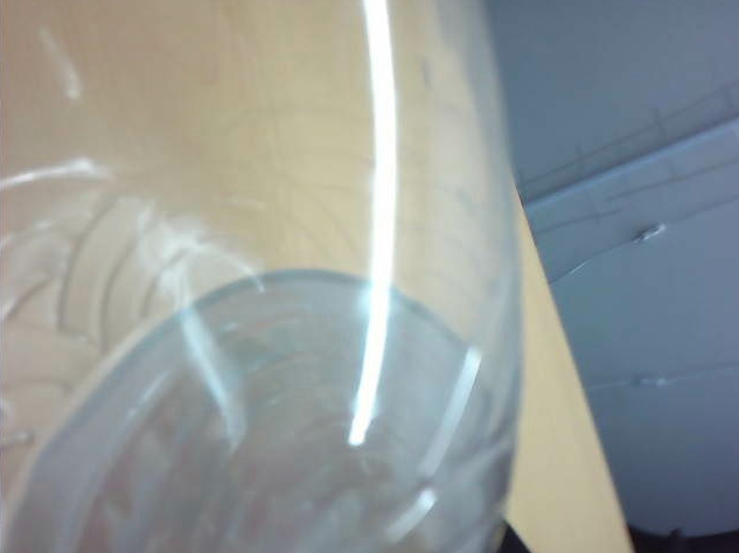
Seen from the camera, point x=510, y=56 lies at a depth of 170.7 cm.
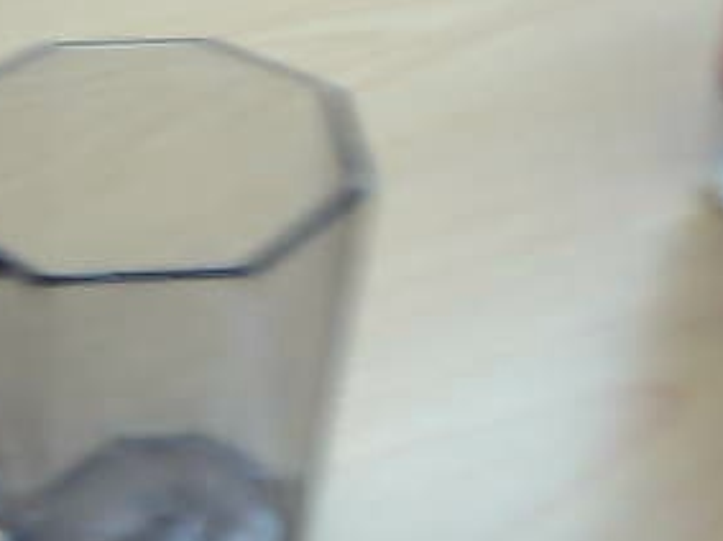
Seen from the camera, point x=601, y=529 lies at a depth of 27.2 cm.
